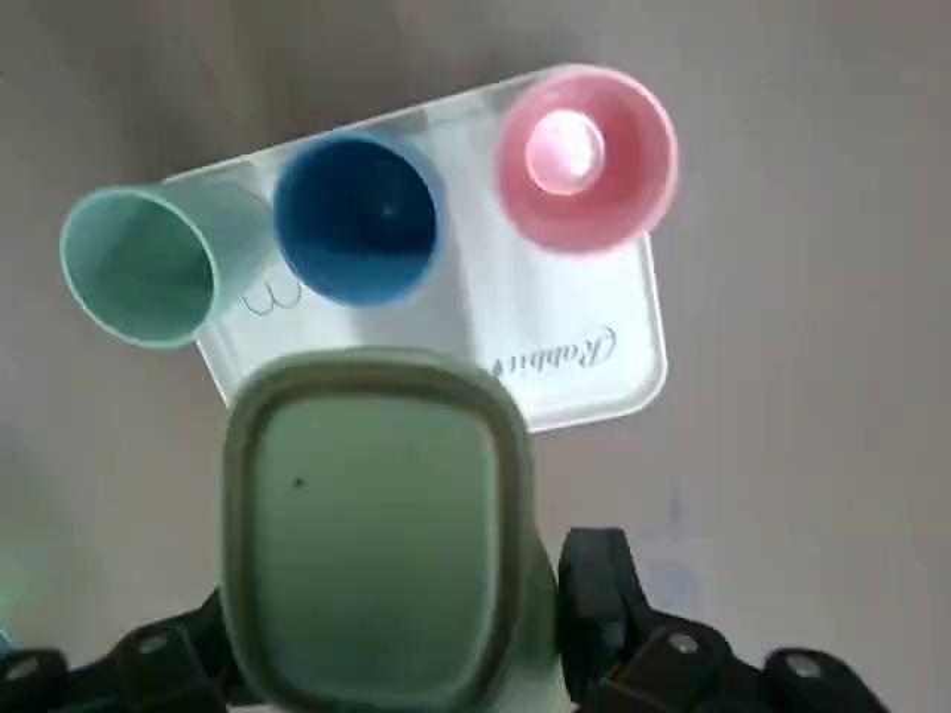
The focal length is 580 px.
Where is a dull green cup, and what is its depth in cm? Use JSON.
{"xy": [140, 266], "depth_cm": 31.9}
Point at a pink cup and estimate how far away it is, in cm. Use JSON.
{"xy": [586, 155], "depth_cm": 33.5}
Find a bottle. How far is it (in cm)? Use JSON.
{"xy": [379, 536], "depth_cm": 9.7}
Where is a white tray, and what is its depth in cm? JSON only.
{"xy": [589, 364], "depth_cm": 39.0}
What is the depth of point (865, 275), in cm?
35.6
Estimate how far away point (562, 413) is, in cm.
40.5
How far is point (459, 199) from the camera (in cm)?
35.2
